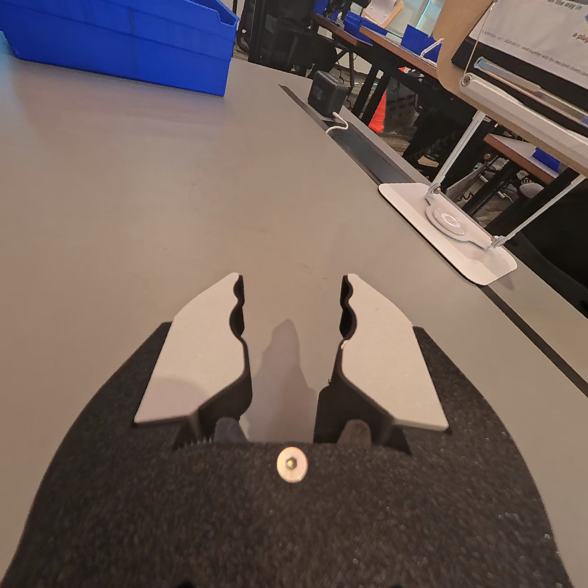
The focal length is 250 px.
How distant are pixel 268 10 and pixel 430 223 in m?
2.46

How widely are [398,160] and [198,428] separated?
629 mm

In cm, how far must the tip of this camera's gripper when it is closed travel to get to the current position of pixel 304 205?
20.3

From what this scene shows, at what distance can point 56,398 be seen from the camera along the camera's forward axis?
132mm

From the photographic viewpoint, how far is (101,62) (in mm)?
338

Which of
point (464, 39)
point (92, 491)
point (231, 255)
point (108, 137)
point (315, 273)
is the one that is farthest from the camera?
point (464, 39)

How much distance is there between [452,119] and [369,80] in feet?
3.67

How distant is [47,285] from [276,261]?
16.9cm

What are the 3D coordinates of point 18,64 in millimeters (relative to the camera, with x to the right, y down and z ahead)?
(-336, -279, 300)

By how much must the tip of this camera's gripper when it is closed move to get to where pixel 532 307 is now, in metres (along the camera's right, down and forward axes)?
(0.335, 0.028, 0.203)

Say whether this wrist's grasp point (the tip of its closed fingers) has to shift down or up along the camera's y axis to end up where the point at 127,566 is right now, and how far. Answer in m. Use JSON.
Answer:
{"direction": "down", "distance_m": 0.051}

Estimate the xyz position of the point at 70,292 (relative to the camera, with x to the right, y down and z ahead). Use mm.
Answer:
(-150, -1, 166)

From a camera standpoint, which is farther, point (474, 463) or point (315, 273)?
point (315, 273)

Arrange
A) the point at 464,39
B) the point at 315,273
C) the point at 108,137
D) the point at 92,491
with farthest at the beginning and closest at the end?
the point at 464,39, the point at 108,137, the point at 315,273, the point at 92,491

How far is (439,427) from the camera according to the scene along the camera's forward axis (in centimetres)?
6.0

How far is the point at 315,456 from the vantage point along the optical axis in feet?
0.17

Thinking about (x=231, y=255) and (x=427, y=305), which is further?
(x=427, y=305)

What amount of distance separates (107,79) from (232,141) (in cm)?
19.2

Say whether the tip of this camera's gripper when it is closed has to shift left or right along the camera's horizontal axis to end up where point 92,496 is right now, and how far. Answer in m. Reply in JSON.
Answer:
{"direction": "left", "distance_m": 0.039}

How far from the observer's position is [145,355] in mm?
77

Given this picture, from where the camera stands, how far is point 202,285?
20.0cm

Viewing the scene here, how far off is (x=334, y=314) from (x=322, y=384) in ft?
0.22

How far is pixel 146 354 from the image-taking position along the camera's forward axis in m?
0.08

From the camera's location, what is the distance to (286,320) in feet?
0.68

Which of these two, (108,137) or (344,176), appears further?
(344,176)

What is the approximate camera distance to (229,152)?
0.34m

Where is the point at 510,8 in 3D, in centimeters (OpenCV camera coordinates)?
(23.9, -31.6, 27.3)
